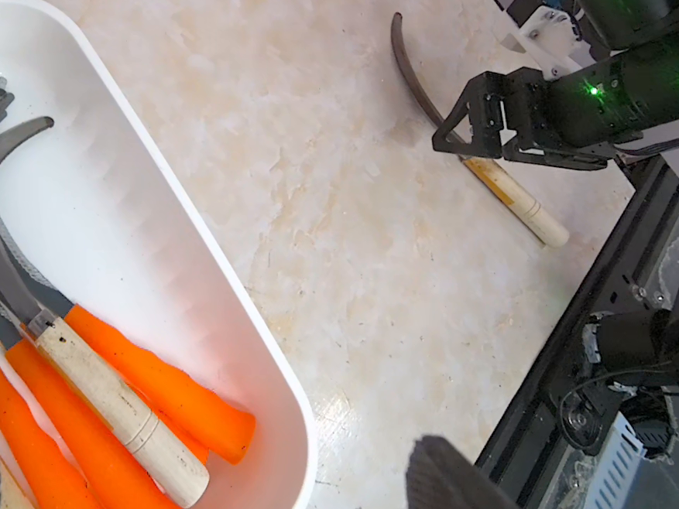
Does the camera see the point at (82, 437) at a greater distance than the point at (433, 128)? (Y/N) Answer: N
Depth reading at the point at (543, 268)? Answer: I'd estimate 24.2 in.
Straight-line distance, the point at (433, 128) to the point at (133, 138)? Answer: Close to 13.8 in.
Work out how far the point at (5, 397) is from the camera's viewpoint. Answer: 10.9 in.
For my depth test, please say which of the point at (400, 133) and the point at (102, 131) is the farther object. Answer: The farther one is the point at (400, 133).
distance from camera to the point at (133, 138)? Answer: Maybe 12.3 in.
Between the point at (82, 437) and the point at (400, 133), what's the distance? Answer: They're about 15.4 in apart.
